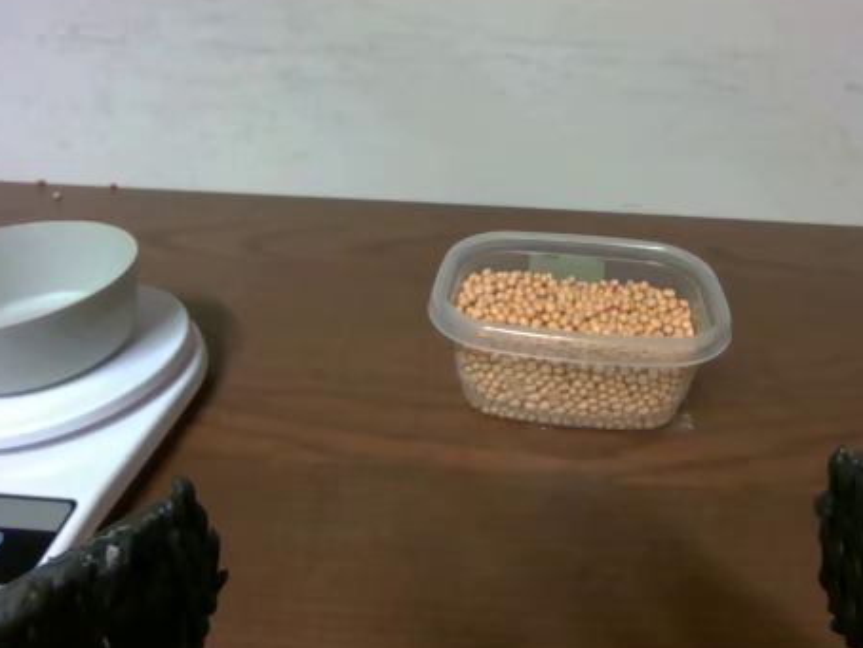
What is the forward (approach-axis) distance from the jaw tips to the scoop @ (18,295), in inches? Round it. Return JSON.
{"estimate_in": 10}
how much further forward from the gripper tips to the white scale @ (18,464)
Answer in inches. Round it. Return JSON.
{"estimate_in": 6}
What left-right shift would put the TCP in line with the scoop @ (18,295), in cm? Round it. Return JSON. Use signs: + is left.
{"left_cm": 28}
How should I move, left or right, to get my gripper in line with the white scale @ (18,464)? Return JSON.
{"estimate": "left"}
